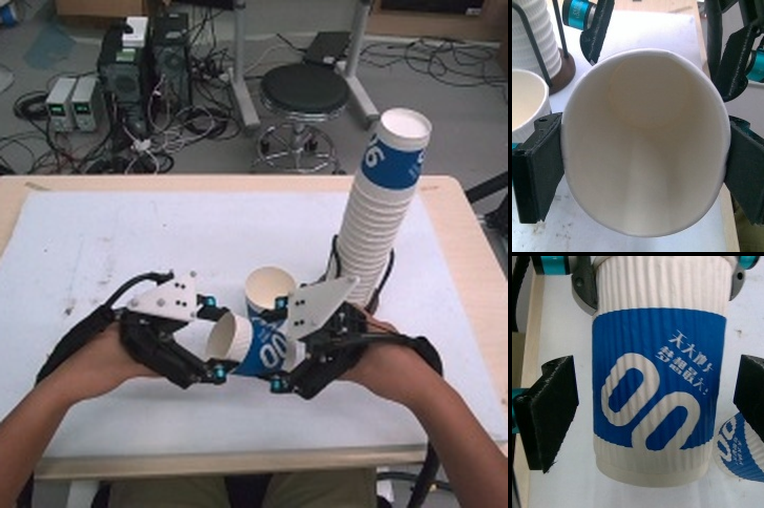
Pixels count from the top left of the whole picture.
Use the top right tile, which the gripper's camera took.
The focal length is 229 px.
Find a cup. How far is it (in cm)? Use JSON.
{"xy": [645, 142], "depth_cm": 14.4}
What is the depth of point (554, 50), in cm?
30.6
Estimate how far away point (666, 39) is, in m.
0.393
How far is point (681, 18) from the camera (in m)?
0.433
